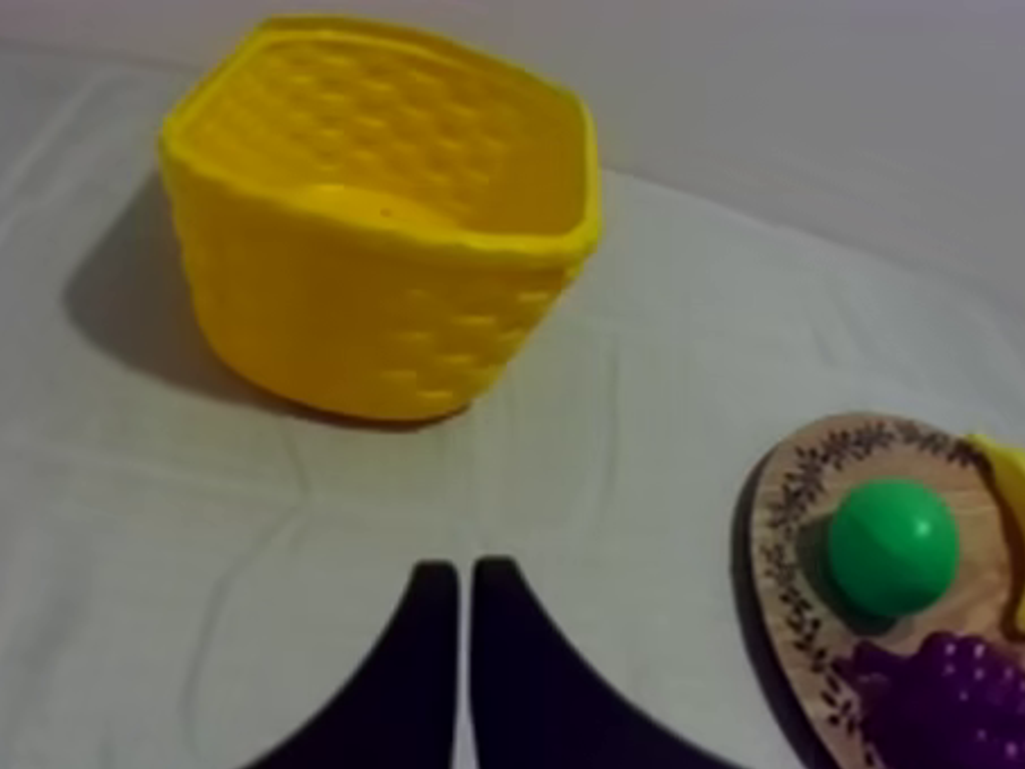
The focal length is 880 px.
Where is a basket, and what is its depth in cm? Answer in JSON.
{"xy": [372, 317], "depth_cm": 36.1}
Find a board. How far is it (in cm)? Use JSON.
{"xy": [777, 566], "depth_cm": 39.3}
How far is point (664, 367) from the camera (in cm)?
52.1
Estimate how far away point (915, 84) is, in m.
0.635
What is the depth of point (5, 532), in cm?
32.0
